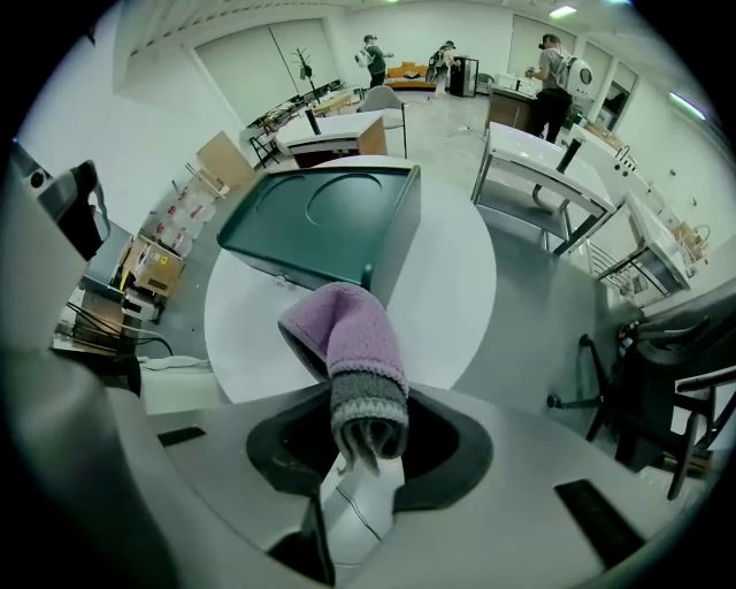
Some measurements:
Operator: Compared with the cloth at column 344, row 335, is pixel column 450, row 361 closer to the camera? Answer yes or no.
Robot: no
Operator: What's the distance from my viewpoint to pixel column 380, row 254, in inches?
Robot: Somewhere near 4.9 inches.
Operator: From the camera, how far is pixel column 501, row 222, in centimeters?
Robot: Roughly 97.0 centimeters from the viewpoint.
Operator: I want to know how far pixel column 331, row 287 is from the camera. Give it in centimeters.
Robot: It's about 12.7 centimeters away.
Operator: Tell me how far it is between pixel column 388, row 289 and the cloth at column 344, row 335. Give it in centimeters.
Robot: Close to 8.4 centimeters.
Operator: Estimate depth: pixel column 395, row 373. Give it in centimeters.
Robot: It's about 7.7 centimeters away.
